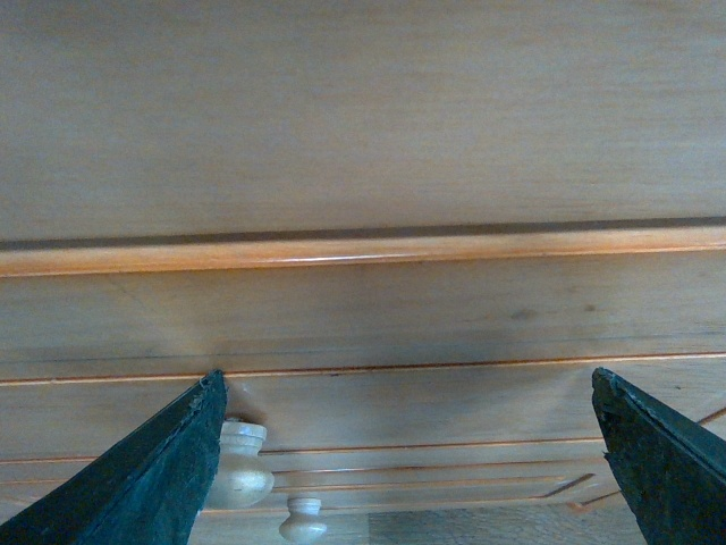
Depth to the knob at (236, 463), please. Roughly 112 mm.
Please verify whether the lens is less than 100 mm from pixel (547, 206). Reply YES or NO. YES
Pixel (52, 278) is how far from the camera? Close to 69 mm.
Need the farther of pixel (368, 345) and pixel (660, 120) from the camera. My answer is pixel (368, 345).
